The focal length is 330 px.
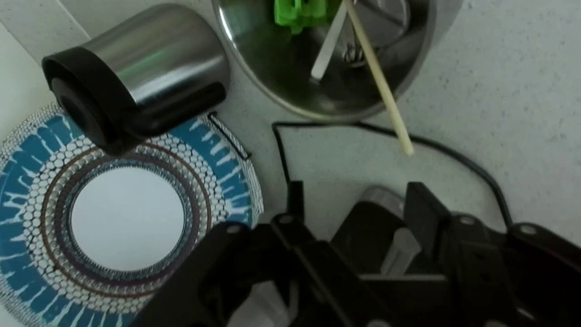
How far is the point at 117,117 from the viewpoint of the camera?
1.141ft

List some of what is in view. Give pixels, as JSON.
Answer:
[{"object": "white stirrer", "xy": [383, 86]}, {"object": "black cable", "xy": [459, 157]}]

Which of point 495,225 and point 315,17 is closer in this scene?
point 315,17

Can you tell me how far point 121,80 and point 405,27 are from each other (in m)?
0.286

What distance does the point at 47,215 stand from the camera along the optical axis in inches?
20.02

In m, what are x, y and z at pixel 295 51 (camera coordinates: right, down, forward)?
(0.003, -0.107, 0.314)

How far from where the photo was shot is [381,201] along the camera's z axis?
1.312 feet

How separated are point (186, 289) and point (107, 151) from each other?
0.368m

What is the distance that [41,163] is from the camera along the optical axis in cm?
50.6

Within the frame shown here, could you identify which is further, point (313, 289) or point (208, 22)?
point (208, 22)

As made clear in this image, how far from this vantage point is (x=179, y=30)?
1.337 feet

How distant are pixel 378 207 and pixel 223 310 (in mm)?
323

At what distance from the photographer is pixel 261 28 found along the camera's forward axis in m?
0.294

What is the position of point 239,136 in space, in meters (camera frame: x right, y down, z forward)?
(-0.084, -0.045, 0.533)

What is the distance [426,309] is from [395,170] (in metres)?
0.319

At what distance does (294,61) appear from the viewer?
310 millimetres

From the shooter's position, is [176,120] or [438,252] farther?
[176,120]

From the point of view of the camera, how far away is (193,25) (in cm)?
41.7
